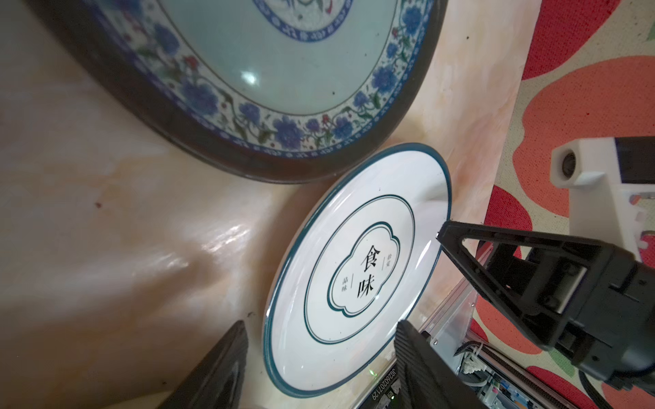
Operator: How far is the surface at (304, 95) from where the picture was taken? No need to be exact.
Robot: ~4 in.
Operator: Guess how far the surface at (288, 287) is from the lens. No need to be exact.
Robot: ~5 in.
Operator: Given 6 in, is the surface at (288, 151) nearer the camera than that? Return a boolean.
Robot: True
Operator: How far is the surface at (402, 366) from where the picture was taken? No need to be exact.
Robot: ~3 in.
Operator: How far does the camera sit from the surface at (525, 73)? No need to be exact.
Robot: ~12 in.
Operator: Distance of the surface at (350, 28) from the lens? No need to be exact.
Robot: ~4 in.
